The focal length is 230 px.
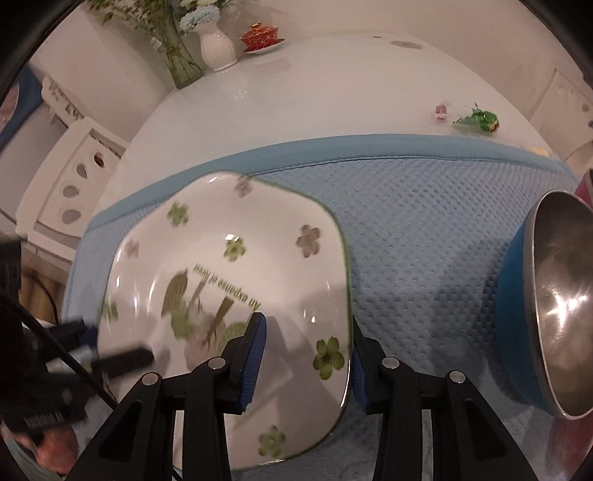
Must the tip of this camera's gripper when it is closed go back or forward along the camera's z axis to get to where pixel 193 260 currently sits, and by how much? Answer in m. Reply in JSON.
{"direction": "forward", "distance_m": 0.023}

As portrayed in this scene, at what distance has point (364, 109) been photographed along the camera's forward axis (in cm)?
19.9

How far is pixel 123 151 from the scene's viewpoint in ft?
1.365

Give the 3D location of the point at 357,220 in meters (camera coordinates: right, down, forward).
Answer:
(0.037, -0.027, 0.139)

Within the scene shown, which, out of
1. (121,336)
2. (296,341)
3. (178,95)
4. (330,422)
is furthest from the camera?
(178,95)

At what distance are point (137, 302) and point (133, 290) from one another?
10mm

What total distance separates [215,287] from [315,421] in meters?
0.099

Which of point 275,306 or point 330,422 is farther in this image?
point 275,306

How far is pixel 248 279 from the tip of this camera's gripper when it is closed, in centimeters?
4.1

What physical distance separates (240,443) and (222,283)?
0.323 ft

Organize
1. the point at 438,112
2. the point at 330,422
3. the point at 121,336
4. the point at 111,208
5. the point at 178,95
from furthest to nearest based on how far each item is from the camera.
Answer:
the point at 178,95
the point at 111,208
the point at 438,112
the point at 121,336
the point at 330,422

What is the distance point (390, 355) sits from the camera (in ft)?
0.348

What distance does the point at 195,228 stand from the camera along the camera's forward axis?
0.155 meters

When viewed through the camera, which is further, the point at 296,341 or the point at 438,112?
the point at 438,112

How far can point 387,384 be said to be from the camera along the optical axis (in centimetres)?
6.6

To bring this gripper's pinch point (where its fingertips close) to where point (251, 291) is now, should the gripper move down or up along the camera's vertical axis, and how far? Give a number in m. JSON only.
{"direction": "up", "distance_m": 0.020}

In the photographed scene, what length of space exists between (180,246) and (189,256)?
1.3cm

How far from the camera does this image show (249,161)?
183 millimetres

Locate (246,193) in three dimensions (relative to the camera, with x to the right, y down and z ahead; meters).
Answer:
(-0.034, -0.045, 0.141)

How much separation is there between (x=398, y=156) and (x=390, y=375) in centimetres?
15.3

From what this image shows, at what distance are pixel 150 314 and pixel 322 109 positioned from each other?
0.857 ft

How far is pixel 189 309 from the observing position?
139 millimetres

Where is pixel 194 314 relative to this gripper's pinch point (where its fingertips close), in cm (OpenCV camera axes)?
(-7.0, -0.3, 0.8)

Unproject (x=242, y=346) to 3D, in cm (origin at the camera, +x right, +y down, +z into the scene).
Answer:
(-2.2, 3.3, 8.5)

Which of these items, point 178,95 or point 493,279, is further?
point 178,95

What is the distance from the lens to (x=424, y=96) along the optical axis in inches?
7.73

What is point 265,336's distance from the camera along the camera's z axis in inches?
4.05
